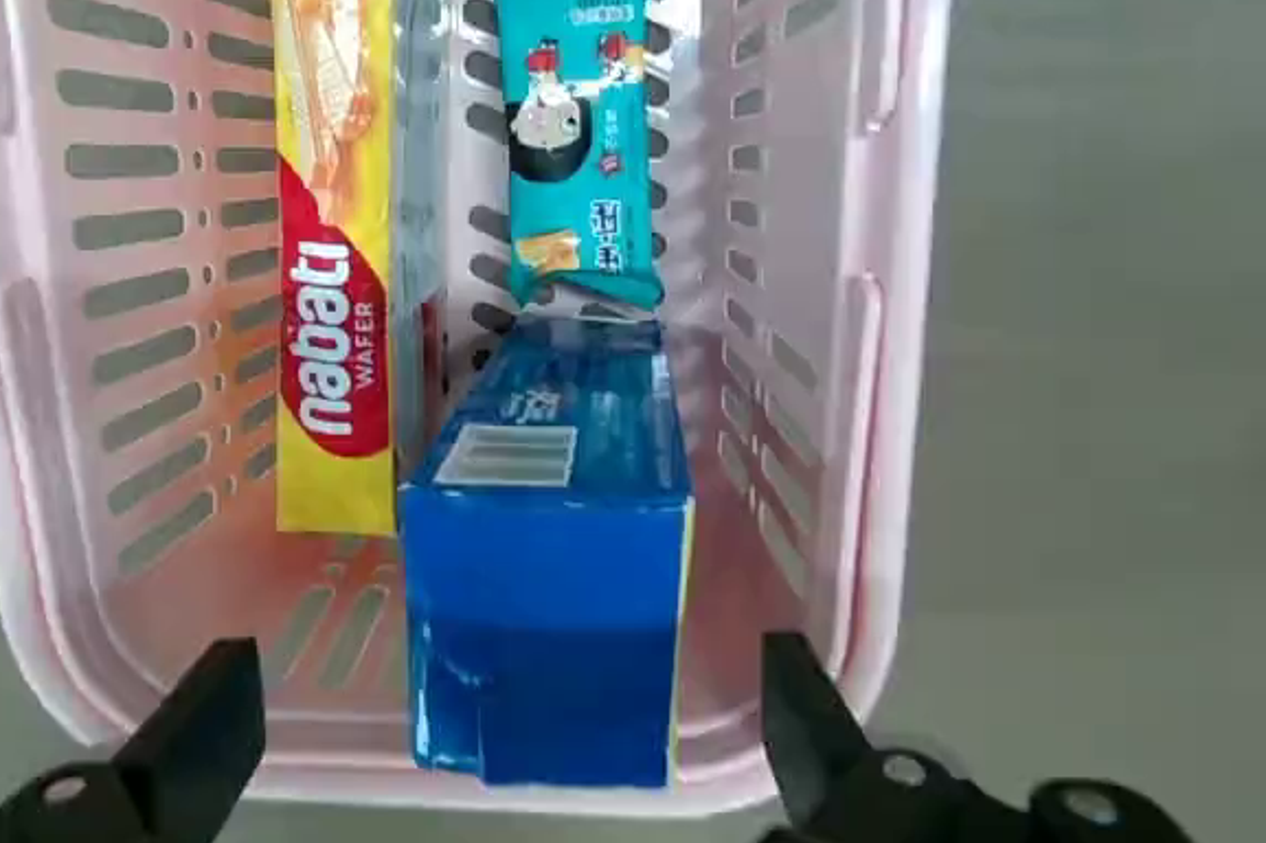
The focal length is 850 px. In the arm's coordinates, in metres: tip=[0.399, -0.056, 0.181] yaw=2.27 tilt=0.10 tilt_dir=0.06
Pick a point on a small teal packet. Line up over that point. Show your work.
Small teal packet: at (578, 117)
Going straight down, the gripper lands at: (522, 632)
Offset right in the image: about 0.004 m
Offset up in the image: about 0.101 m
Image right, in the arm's axes = (cos(yaw), sin(yaw)) = (cos(2.27), sin(2.27)) = (-0.644, 0.765)
Image up, in the arm's axes = (-sin(yaw), cos(yaw)) = (-0.765, -0.644)
Move = offset right * image right + offset up * image up = 0.004 * (-0.644, 0.765) + 0.101 * (-0.765, -0.644) = (-0.080, -0.062) m
Target = tip + move = (0.399, -0.056) + (-0.080, -0.062) = (0.319, -0.118) m
Distance to move = sqrt((-0.080)^2 + (-0.062)^2) = 0.101 m
Lined up already (within 0.02 m)? 0.101 >= 0.02, so no
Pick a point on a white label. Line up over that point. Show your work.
White label: at (507, 455)
Going straight down, the gripper lands at: (522, 632)
Offset right in the image: about -0.004 m
Offset up in the image: about 0.027 m
Image right, in the arm's axes = (cos(yaw), sin(yaw)) = (cos(2.27), sin(2.27)) = (-0.644, 0.765)
Image up, in the arm's axes = (-sin(yaw), cos(yaw)) = (-0.765, -0.644)
Move = offset right * image right + offset up * image up = -0.004 * (-0.644, 0.765) + 0.027 * (-0.765, -0.644) = (-0.018, -0.020) m
Target = tip + move = (0.399, -0.056) + (-0.018, -0.020) = (0.381, -0.076) m
Distance to move = sqrt((-0.018)^2 + (-0.020)^2) = 0.027 m
Lined up already (within 0.02 m)? 0.027 >= 0.02, so no
